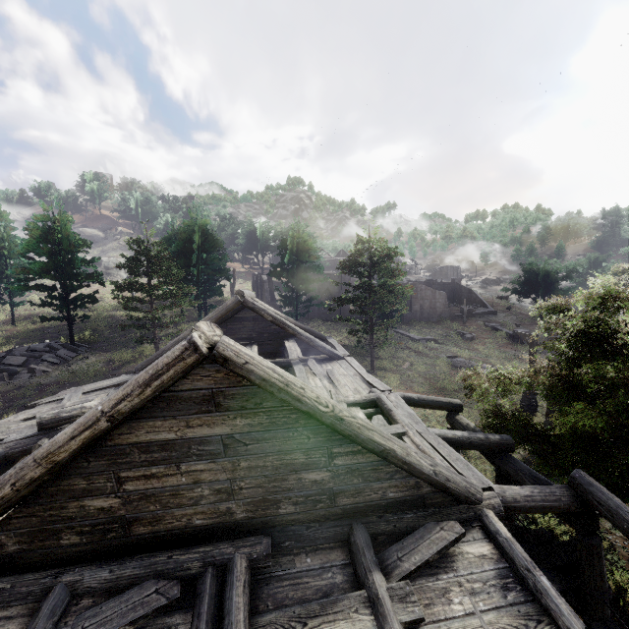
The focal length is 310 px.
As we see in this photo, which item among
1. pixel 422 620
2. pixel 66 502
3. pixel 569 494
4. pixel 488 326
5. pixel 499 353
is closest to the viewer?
pixel 422 620

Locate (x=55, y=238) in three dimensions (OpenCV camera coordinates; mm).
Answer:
(-19467, -5725, 23641)

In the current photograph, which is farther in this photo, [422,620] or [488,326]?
[488,326]

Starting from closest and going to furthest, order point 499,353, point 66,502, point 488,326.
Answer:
point 66,502 < point 499,353 < point 488,326

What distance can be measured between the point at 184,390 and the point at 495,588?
509cm

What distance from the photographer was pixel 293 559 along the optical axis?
15.1 ft

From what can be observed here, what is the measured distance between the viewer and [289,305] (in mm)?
29203

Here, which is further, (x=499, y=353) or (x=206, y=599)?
(x=499, y=353)

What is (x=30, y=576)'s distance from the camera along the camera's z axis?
416 centimetres

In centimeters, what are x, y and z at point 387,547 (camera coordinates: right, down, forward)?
(112, 357, 481)

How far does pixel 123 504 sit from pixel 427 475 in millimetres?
4567

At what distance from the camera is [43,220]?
2298 centimetres

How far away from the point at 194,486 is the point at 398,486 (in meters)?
3.17

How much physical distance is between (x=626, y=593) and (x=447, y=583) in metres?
9.73

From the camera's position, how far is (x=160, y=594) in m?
3.93

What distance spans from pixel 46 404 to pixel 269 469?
10526 millimetres

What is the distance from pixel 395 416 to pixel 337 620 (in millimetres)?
5182

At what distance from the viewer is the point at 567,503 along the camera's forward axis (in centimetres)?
585

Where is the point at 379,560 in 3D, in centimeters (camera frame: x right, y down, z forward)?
(96, 360, 460)

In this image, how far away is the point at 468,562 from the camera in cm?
466

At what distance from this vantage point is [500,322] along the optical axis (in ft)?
153

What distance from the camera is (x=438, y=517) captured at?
5203 millimetres
